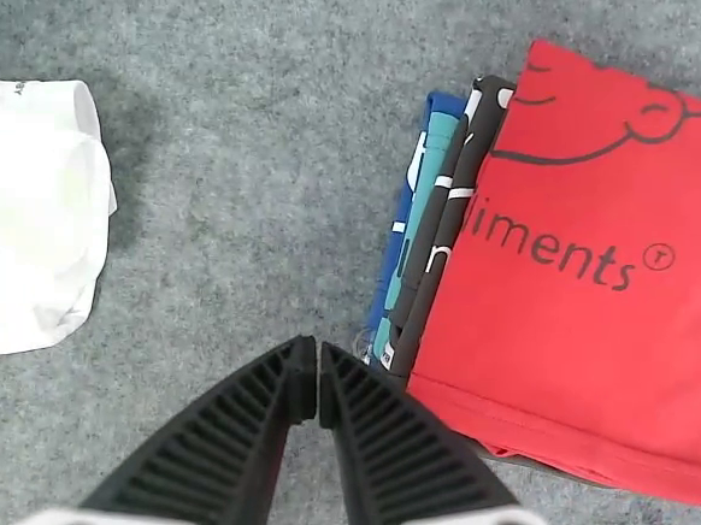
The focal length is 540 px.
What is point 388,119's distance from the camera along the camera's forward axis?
276 mm

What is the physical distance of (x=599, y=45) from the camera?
287 millimetres

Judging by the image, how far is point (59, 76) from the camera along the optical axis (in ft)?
0.836

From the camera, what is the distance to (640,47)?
11.45 inches

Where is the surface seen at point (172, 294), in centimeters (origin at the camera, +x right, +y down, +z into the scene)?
(-8.8, 1.6, 27.0)

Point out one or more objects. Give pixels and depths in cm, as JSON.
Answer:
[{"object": "white shirt", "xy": [18, 217], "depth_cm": 24.5}]

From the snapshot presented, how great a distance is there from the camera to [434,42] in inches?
10.86

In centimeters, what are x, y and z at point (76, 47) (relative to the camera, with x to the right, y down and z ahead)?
(-12.7, -10.0, 25.5)

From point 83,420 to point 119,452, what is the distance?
24 mm

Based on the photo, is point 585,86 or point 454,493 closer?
point 454,493

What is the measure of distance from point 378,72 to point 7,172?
176mm

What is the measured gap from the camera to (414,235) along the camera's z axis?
0.830ft

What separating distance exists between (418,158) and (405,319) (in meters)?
0.084

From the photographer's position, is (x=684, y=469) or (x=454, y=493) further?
(x=684, y=469)

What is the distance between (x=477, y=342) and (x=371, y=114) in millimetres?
127

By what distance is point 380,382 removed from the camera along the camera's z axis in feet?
0.369

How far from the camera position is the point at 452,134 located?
0.254 m
